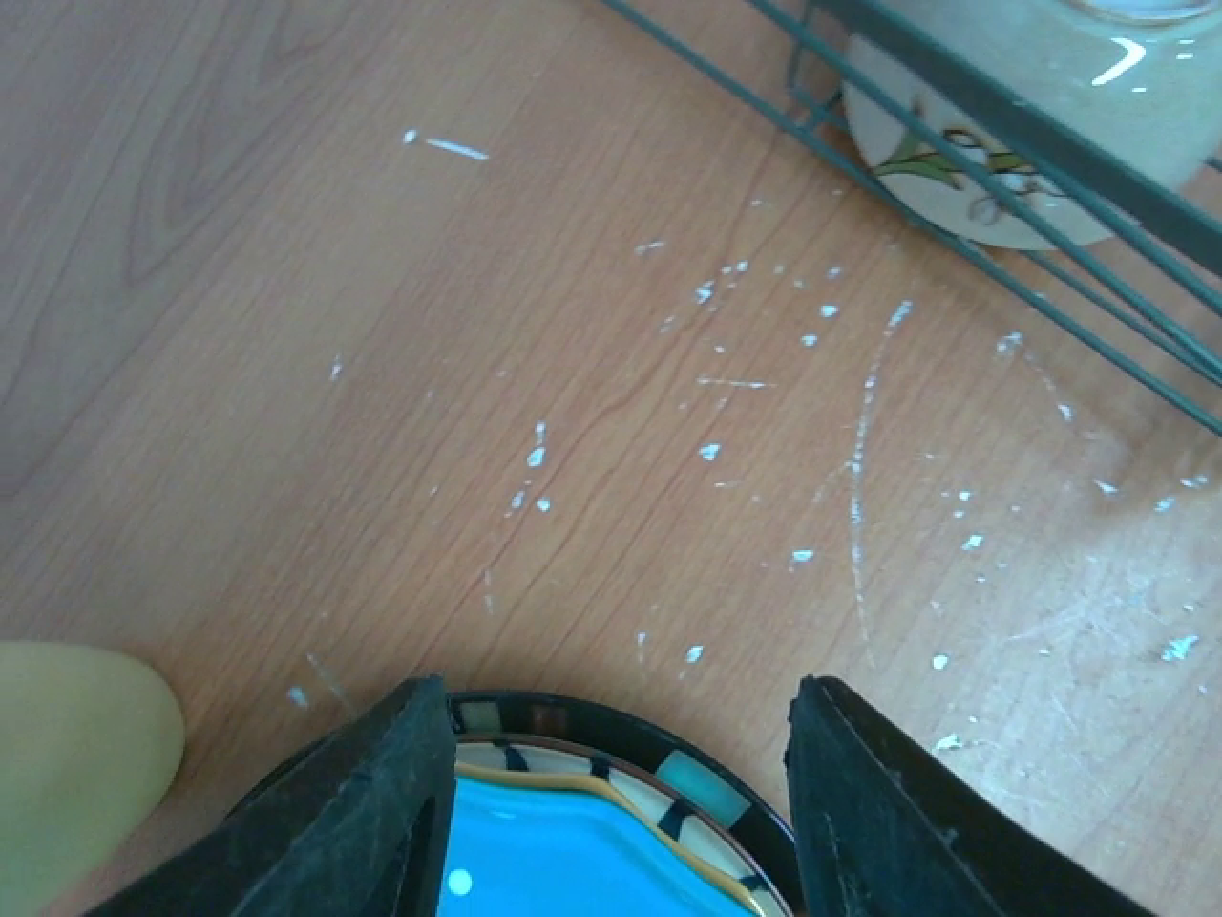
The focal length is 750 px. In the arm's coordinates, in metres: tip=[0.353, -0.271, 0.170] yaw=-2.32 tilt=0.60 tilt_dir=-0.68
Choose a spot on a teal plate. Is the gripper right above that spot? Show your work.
Teal plate: at (531, 851)
Where the gripper would land: (639, 643)
Error right in the picture ≈ -0.027 m
Error up in the picture ≈ -0.049 m
Picture right, in the arm's axes = (cos(yaw), sin(yaw)) = (cos(-2.32), sin(-2.32)) = (-0.681, -0.732)
Picture up, in the arm's axes = (-sin(yaw), cos(yaw)) = (0.732, -0.681)
Move = error right · picture right + error up · picture up = -0.027 · (-0.681, -0.732) + (-0.049) · (0.732, -0.681) = (-0.017, 0.053) m
Goal = tip + move = (0.353, -0.271) + (-0.017, 0.053) = (0.336, -0.218) m
Length of the move = √((-0.017)² + 0.053²) = 0.056 m
Lined up (within 0.02 m)? 0.056 ≥ 0.02, so no
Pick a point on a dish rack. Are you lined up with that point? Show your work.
Dish rack: at (1159, 268)
Where the gripper would land: (639, 643)
Error right in the picture ≈ 0.171 m
Error up in the picture ≈ 0.119 m
Picture right, in the arm's axes = (cos(yaw), sin(yaw)) = (cos(-2.32), sin(-2.32)) = (-0.681, -0.732)
Picture up, in the arm's axes = (-sin(yaw), cos(yaw)) = (0.732, -0.681)
Move = error right · picture right + error up · picture up = 0.171 · (-0.681, -0.732) + 0.119 · (0.732, -0.681) = (-0.029, -0.206) m
Goal = tip + move = (0.353, -0.271) + (-0.029, -0.206) = (0.324, -0.477) m
Length of the move = √((-0.029)² + (-0.206)²) = 0.208 m
Lined up (within 0.02 m)? 0.208 ≥ 0.02, so no
